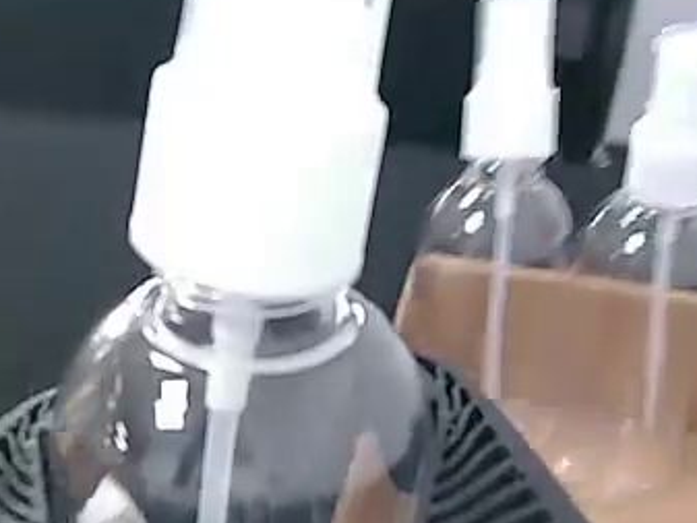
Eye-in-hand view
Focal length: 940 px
Which is the more faraway one, the point at (168, 364) or the point at (106, 244)?
=> point at (106, 244)
Which is the more faraway one, the point at (640, 495) or the point at (476, 499)?
=> point at (640, 495)
camera to the point at (503, 511) distance pls
[centimetres] A rough figure will do.
=> 10
Range to the point at (259, 311)? [centimetres] A rough figure will do.
=> 10
What distance is the point at (79, 511) from the camera at? [centimetres] A rough figure will do.
=> 10
So how far is the point at (503, 511) from the point at (259, 311)? [centimetres] A rough figure will do.
=> 3
How distant is the point at (168, 364) from the point at (640, 495)? [centimetres] A rough figure will do.
=> 22
What's the spatial distance between the point at (476, 499) and the point at (79, 511)? [centimetres] A rough figure will do.
=> 4
